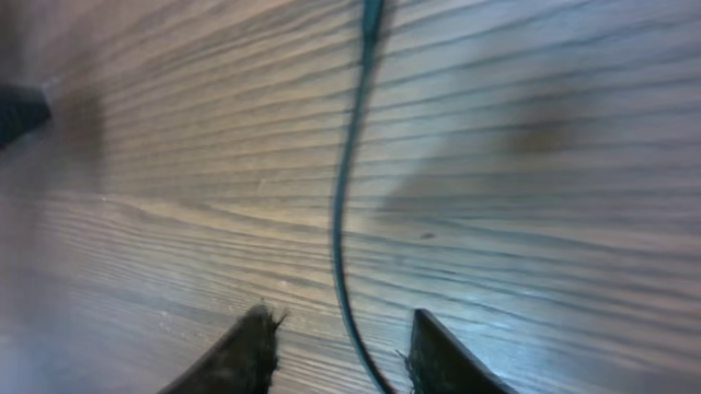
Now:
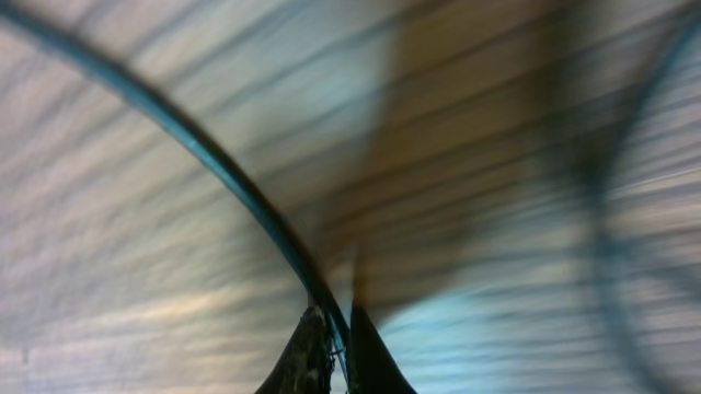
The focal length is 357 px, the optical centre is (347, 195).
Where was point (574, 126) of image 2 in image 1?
out of view
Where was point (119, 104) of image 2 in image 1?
out of view
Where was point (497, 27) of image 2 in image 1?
out of view
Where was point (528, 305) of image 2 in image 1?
out of view
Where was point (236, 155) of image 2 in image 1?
out of view
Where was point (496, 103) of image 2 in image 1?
out of view
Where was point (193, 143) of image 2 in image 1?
out of view
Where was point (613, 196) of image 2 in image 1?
out of view
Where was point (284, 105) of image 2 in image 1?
out of view
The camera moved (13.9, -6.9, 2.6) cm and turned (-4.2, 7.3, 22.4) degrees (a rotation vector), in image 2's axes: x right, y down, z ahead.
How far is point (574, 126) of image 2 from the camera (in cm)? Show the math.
Match in image 1: out of view, so can't triangulate
Depth ~ 6.5 cm
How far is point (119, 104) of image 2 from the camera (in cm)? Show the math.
Match in image 1: out of view, so can't triangulate
Depth ~ 7.8 cm
